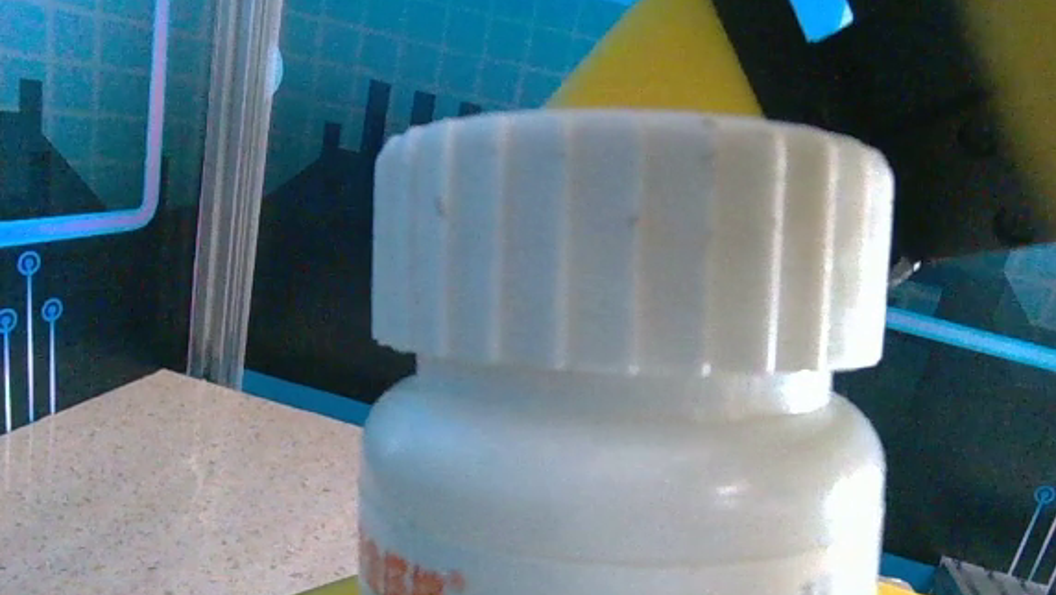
Answer down or up: on screen, which way is the white plastic bottle near (621, 481) from the ribbed white cap near (584, 241)?
down

From this view, does the ribbed white cap near (584, 241) appear narrower than 3 centimetres? Write 1 for yes and 0 for no.
1

